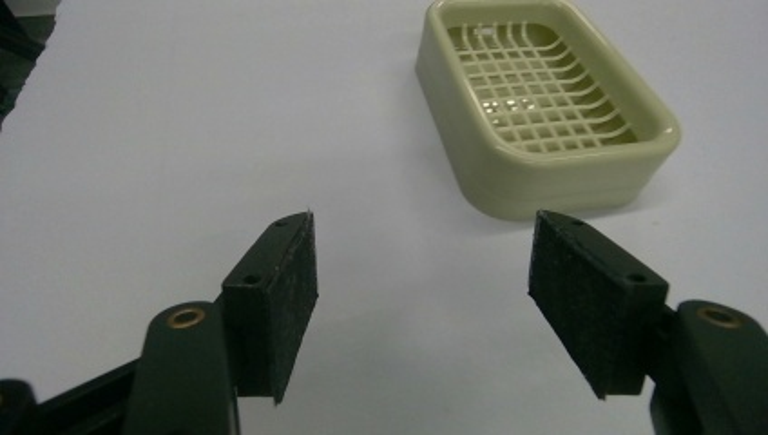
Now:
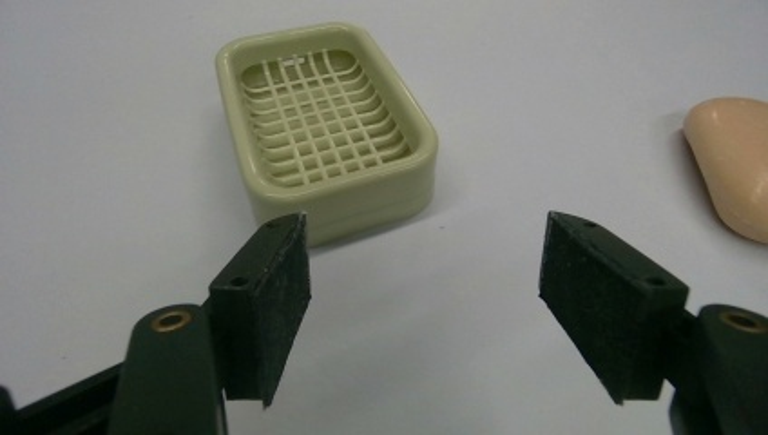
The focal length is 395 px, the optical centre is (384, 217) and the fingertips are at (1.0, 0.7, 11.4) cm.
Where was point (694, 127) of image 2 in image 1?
out of view
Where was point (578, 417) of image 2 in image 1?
out of view
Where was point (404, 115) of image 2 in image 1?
[632, 98]
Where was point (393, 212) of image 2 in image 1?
[609, 198]
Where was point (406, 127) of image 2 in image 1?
[632, 112]
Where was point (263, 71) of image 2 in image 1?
[461, 35]
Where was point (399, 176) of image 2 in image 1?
[628, 161]
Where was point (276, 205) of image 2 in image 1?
[515, 170]
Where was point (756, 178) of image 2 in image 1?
out of view
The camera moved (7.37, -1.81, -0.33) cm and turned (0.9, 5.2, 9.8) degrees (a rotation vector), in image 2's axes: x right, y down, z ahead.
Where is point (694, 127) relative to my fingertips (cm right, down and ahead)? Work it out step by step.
In image 1: out of view, so can't triangulate
Estimated depth ≈ 20.6 cm
Right of the camera ≈ 16.4 cm
Down from the camera ≈ -4.8 cm
From the fingertips = (right, down, depth) - fingertips = (16.4, -4.8, 20.6) - (1.0, 0.7, 11.4) = (15.4, -5.5, 9.2) cm
Would the fingertips close on that exact spot? no
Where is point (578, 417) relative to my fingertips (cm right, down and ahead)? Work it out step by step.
In image 1: out of view, so can't triangulate
Estimated depth ≈ 13.6 cm
Right of the camera ≈ 6.8 cm
Down from the camera ≈ 7.0 cm
From the fingertips = (right, down, depth) - fingertips = (6.8, 7.0, 13.6) - (1.0, 0.7, 11.4) = (5.8, 6.3, 2.2) cm
Would the fingertips close on that exact spot? no
